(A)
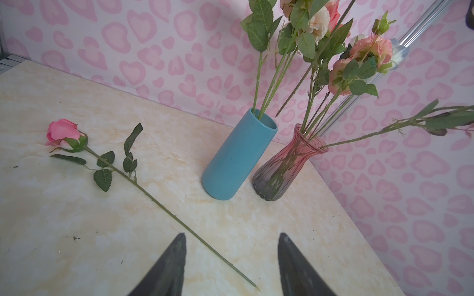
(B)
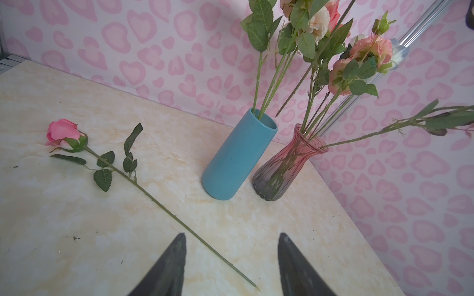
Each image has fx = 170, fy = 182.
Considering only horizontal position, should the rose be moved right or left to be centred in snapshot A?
right
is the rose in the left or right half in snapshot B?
left
